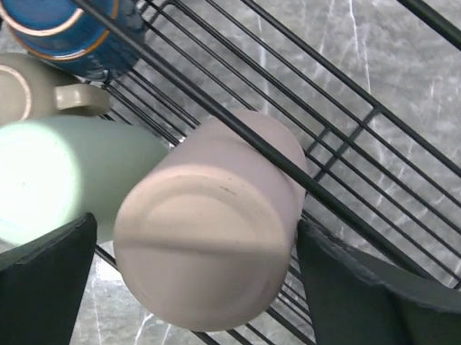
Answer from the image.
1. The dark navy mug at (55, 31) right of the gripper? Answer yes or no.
no
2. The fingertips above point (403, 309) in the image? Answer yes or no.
yes
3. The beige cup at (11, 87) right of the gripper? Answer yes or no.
no
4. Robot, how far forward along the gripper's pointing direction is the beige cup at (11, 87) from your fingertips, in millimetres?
86 millimetres
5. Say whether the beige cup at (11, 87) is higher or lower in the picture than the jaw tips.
higher
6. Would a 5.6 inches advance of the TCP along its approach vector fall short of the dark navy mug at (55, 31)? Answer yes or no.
no
